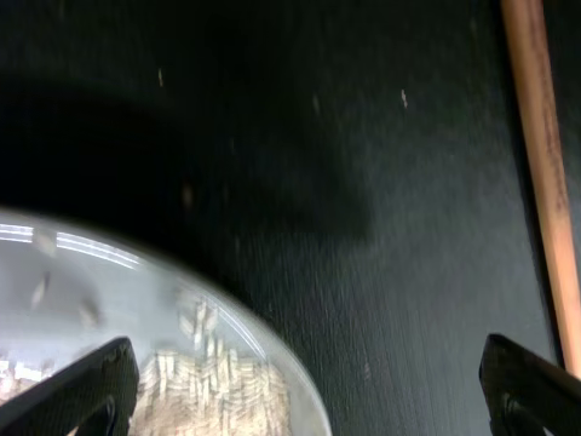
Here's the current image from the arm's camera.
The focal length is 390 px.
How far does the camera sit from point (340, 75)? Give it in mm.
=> 98
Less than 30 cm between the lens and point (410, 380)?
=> Yes.
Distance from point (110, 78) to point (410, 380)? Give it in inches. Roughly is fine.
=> 5
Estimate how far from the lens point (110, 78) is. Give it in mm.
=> 91
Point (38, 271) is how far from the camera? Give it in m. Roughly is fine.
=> 0.10
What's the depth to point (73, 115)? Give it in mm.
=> 93
